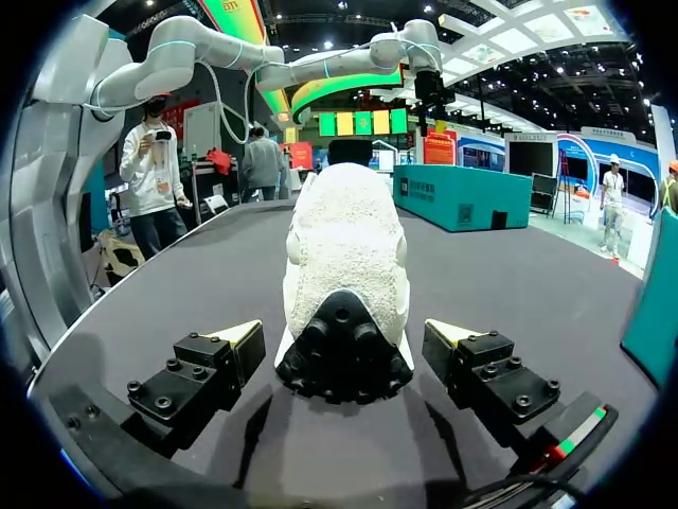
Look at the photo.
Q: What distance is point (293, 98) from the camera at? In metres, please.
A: 6.539 m
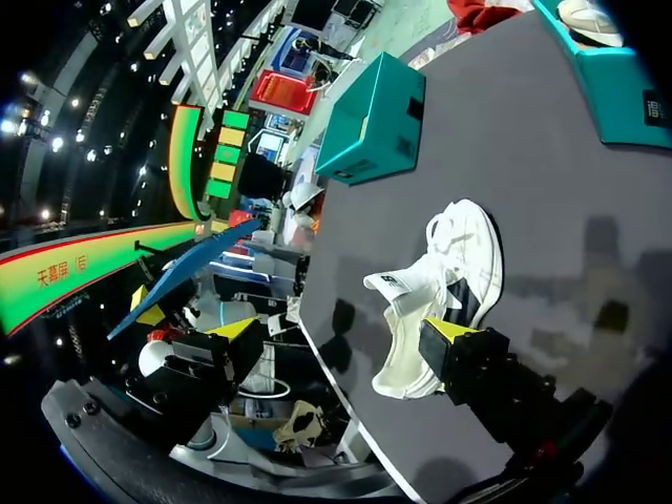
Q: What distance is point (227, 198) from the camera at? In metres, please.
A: 6.787 m
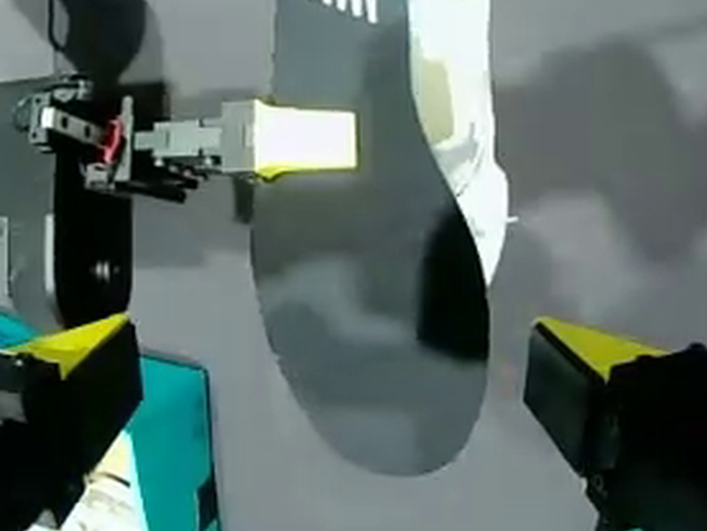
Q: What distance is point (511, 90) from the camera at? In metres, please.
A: 0.414 m
